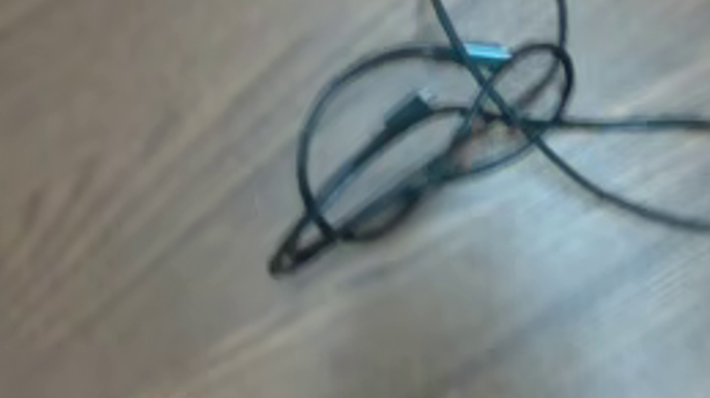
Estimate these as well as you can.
If you measured straight from the spot at pixel x=124, y=83 to the spot at pixel x=264, y=91 with a ruler, what would you get?
A: 3.0 in
B: 0.3 in
C: 1.4 in
D: 0.7 in
A: 3.0 in
What's the 3D distance the spot at pixel x=475, y=83 to the spot at pixel x=187, y=317?
A: 12.1 in
B: 4.8 in
C: 7.6 in
D: 3.0 in
C: 7.6 in
Depth estimate for the spot at pixel x=475, y=83, please.
A: 18.5 in
B: 8.5 in
A: 18.5 in
Guess how far the spot at pixel x=264, y=91 is from the lens.
A: 19.1 in
B: 35.9 in
A: 19.1 in
Tell me how far into the scene the spot at pixel x=642, y=113 sits, measured from the camera.
A: 1.7 in
B: 3.7 in
C: 17.9 in
D: 8.1 in
C: 17.9 in
At what distance from the camera does the spot at pixel x=124, y=83 appear?
A: 19.6 in
B: 13.2 in
A: 19.6 in
